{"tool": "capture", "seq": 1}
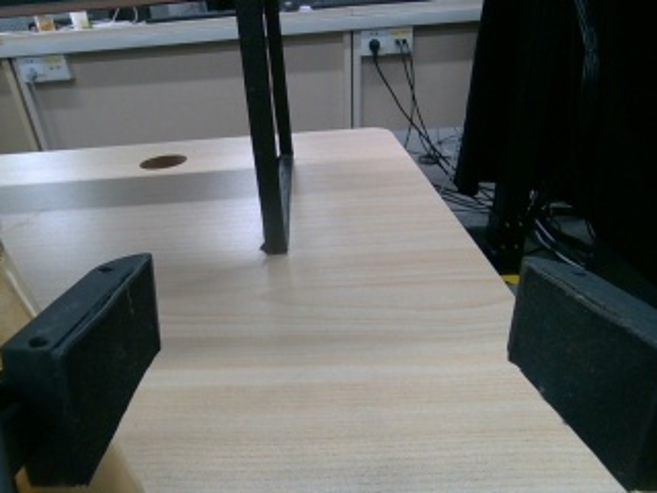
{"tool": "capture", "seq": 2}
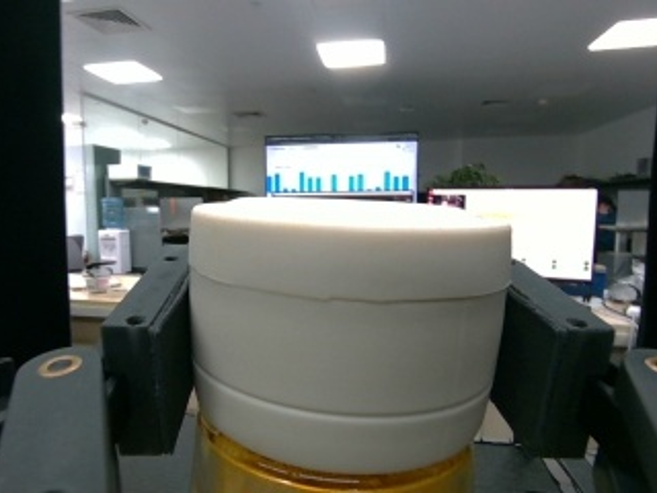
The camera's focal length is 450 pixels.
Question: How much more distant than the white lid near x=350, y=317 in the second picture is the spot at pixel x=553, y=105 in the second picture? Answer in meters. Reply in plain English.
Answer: The range offset of the spot at pixel x=553, y=105 in the second picture beyond the white lid near x=350, y=317 in the second picture is 4.77 m.

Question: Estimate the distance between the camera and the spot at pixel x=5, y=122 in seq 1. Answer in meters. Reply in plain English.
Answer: The spot at pixel x=5, y=122 in seq 1 appears at a camera distance of 1.32 m.

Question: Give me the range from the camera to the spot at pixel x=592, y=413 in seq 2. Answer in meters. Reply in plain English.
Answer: The distance between the lens and the spot at pixel x=592, y=413 in seq 2 is 0.07 m.

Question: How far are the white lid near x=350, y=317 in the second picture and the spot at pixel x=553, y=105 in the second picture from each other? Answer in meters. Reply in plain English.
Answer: The distance from the white lid near x=350, y=317 in the second picture to the spot at pixel x=553, y=105 in the second picture is 5.50 m.

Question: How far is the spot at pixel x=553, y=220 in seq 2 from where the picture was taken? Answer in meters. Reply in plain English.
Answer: The spot at pixel x=553, y=220 in seq 2 appears at a camera distance of 1.73 m.

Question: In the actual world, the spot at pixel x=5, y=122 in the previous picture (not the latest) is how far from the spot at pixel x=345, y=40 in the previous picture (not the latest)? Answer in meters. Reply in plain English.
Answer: The segment joining the spot at pixel x=5, y=122 in the previous picture (not the latest) and the spot at pixel x=345, y=40 in the previous picture (not the latest) has a length of 1.10 m.

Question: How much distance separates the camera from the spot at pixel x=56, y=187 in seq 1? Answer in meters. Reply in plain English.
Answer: In camera coordinates, the spot at pixel x=56, y=187 in seq 1 has a depth of 0.35 m.

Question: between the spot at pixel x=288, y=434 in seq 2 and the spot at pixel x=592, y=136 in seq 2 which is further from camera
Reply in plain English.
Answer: Between the spot at pixel x=288, y=434 in seq 2 and the spot at pixel x=592, y=136 in seq 2, the greater distance from the camera belongs to the spot at pixel x=592, y=136 in seq 2.

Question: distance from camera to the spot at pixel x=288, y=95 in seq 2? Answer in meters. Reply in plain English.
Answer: Seen from the camera, the spot at pixel x=288, y=95 in seq 2 lies at a depth of 4.55 m.

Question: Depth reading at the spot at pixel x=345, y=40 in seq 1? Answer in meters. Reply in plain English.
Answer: The distance from the camera to the spot at pixel x=345, y=40 in seq 1 is 1.34 m.

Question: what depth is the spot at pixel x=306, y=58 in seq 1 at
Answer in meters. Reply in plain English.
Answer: The camera depth at the spot at pixel x=306, y=58 in seq 1 is 1.36 m.

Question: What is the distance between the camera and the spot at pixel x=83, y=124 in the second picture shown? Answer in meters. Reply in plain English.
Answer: The spot at pixel x=83, y=124 in the second picture shown sits 4.66 m from the camera.

